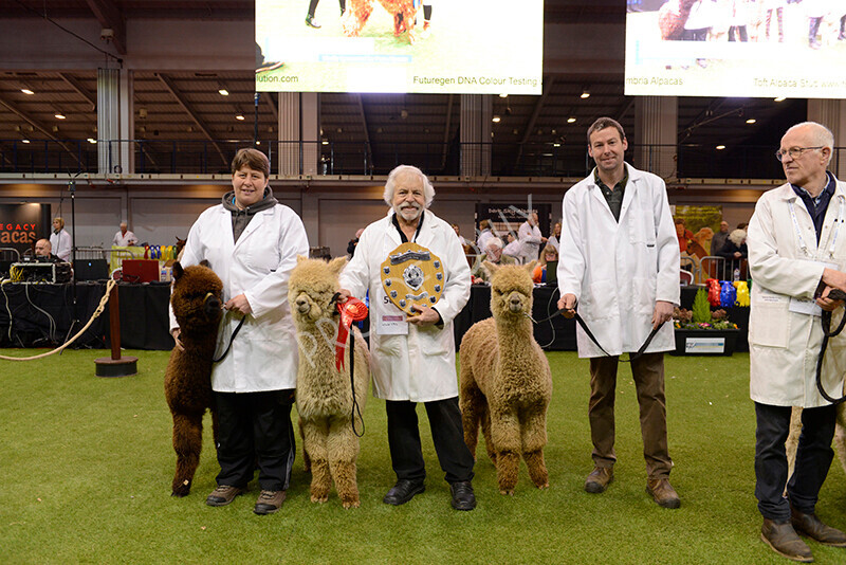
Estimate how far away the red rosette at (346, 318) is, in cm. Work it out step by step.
Edge pixels: (344, 300), (340, 370)
Physical size ≈ 33.9 cm
Size in pixels = sqrt((344 - 340)^2 + (370 - 300)^2) = 70 px
Focal length ≈ 560 px
Depth = focal length * physical size / size in pixels = 560 * 33.9 / 70 = 271.2 cm
